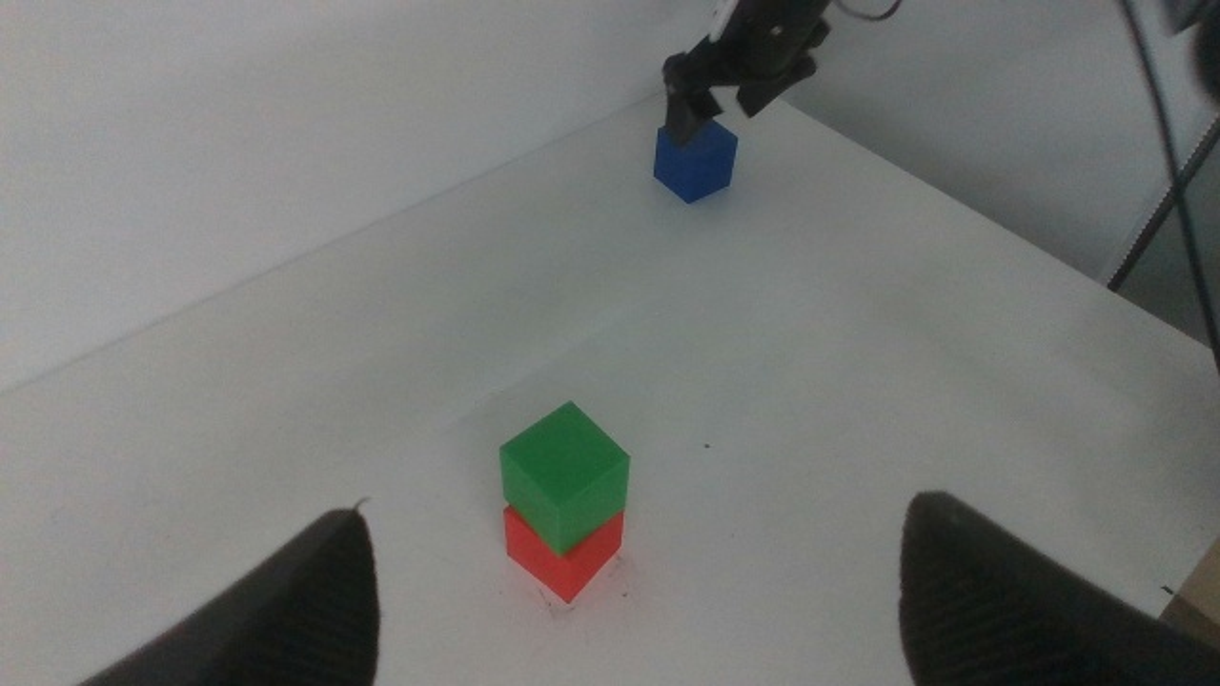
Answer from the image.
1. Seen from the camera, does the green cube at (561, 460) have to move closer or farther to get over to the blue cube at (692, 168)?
Farther.
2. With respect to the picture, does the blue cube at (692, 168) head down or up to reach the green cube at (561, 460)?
Down.
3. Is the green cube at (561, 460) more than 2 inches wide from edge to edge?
Yes.
